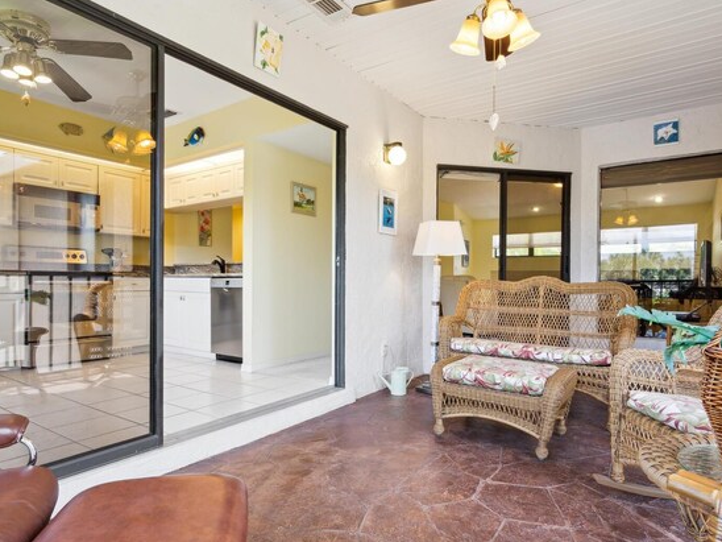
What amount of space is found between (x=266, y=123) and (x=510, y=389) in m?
3.35

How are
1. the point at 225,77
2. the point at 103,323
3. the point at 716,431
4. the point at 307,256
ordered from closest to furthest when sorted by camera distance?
the point at 716,431 → the point at 225,77 → the point at 103,323 → the point at 307,256

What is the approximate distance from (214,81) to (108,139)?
3.53 ft

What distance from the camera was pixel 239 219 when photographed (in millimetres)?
6140

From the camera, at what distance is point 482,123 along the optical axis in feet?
15.5

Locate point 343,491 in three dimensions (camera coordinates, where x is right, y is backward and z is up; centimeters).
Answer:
(-8, -197, -104)

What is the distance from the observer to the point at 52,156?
14.6 feet

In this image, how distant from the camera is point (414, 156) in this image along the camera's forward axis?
4.43 m

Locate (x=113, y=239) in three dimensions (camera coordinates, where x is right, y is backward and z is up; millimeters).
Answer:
(-2642, -4454, 336)

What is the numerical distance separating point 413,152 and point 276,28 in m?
1.98

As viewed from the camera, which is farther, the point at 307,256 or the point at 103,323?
the point at 307,256

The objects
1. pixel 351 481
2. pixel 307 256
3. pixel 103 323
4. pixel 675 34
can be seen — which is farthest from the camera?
pixel 307 256

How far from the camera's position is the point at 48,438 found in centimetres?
230

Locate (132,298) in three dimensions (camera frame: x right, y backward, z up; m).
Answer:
(-1.65, -3.00, -0.20)

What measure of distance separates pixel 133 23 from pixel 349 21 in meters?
1.44

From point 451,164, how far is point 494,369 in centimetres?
269

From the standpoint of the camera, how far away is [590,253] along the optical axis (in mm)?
4831

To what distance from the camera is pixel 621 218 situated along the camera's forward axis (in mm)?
4844

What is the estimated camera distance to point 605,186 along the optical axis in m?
4.88

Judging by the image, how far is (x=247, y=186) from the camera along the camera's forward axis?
14.3ft

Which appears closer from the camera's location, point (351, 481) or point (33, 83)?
point (351, 481)

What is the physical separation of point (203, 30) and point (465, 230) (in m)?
7.60

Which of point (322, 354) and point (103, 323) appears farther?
point (322, 354)
